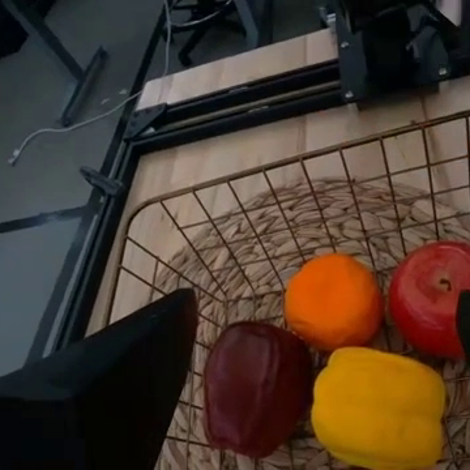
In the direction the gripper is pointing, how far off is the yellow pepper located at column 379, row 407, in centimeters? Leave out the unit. 10.4
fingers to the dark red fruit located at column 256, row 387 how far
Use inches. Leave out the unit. 7.6
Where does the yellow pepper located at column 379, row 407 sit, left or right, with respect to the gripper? right
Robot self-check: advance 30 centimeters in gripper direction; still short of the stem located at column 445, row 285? No.
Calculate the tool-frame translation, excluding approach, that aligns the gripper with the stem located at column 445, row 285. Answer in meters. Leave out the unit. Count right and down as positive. [+0.086, +0.066]
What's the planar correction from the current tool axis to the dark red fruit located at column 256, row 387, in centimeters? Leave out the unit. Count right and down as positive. [-3.7, +13.3]
